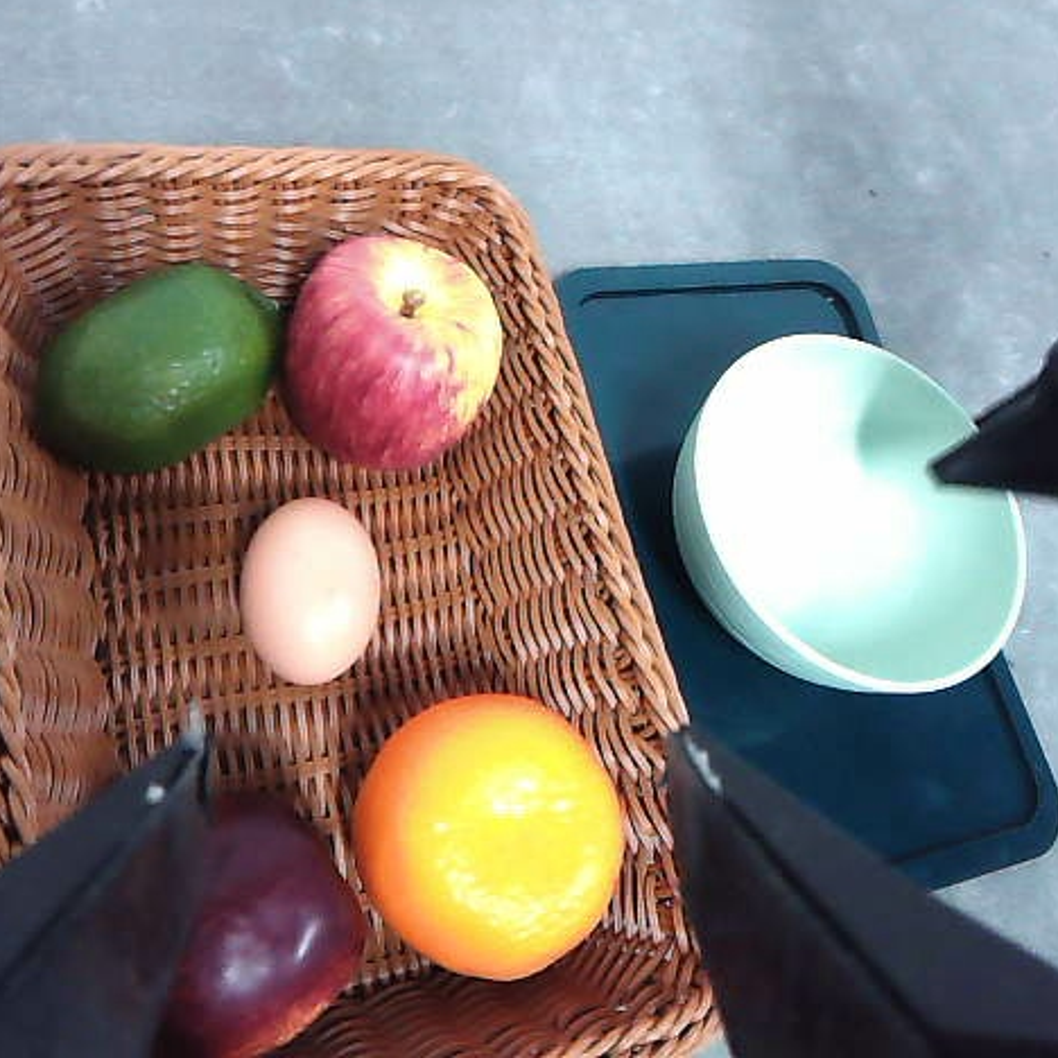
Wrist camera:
[request] If I want to set a napkin beside the red apple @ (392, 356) on the side facing the green fruit @ (172, 358), which side of the red apple is that in the image, right or left?
[reply] left
[request] If the green fruit @ (172, 358) tows the red apple behind it, which way is the pair heading in the image, right or left?
[reply] left
[request] Pushing the egg @ (313, 570) leftward: does that bring it nearer the image centre?
[reply] no
[request] Would the centre of the photo get closer to the egg @ (313, 570) if the egg @ (313, 570) were nudged slightly rightward?
[reply] yes
[request] With y measured downward from the top of the image, whose center has the higher y number, the green fruit @ (172, 358) or the egg @ (313, 570)?
[reply] the egg
